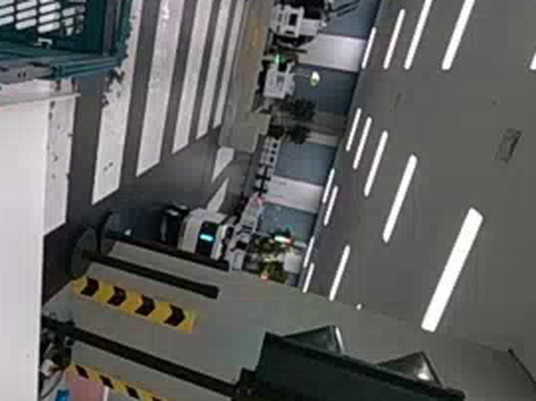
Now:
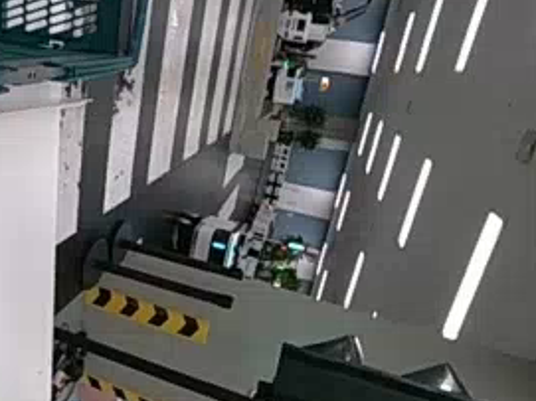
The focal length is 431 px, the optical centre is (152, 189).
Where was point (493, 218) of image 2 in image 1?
[473, 214]
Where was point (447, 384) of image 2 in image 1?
[422, 372]
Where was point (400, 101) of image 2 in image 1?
[388, 98]
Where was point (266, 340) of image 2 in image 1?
[250, 330]
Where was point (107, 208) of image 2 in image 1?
[96, 199]
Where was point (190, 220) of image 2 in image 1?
[179, 212]
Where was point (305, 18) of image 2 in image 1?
[297, 13]
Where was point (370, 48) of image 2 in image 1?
[361, 44]
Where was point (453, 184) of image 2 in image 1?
[437, 180]
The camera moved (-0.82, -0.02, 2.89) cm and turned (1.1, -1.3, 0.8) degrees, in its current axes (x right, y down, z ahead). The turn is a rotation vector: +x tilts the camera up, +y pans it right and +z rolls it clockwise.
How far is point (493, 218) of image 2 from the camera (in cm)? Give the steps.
In image 1: (473, 214)
Lens distortion: small
Corrected for the turn = (473, 214) rotated by (-1.1, 1.3, -0.8) degrees = (489, 218)
Parallax in x = 489 − 493 = -4 px, too small to triangulate
Depth ≈ 349.6 cm
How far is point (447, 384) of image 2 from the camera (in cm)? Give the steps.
In image 1: (422, 372)
Lens distortion: small
Corrected for the turn = (422, 372) rotated by (-1.1, 1.3, -0.8) degrees = (441, 381)
Parallax in x = 441 − 447 = -6 px, too small to triangulate
Depth ≈ 161.2 cm
